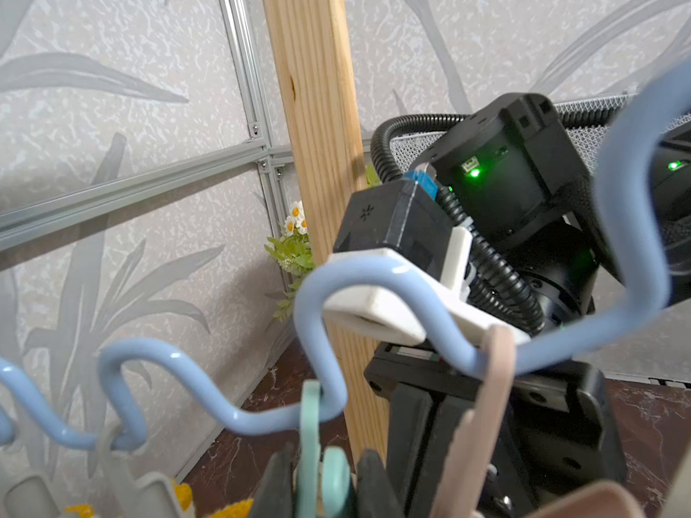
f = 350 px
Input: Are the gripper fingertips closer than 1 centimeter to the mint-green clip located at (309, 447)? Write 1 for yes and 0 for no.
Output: 0
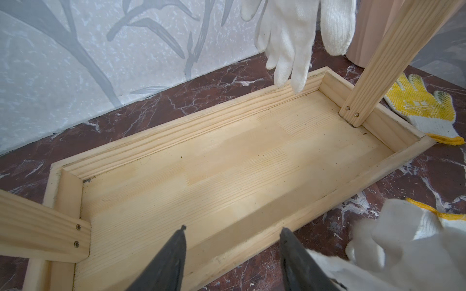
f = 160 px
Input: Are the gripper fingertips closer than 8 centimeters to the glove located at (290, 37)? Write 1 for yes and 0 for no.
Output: 0
